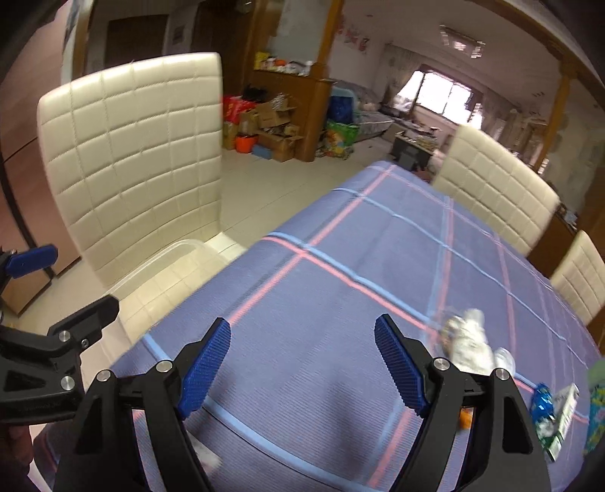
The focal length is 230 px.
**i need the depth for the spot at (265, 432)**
Close to 11.8 centimeters.

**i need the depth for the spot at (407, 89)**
Close to 409.6 centimeters.

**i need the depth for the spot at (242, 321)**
Close to 17.2 centimeters.

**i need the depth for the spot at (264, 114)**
Close to 183.0 centimeters.

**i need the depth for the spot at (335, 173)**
Close to 215.1 centimeters.

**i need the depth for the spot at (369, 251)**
Close to 25.8 centimeters.

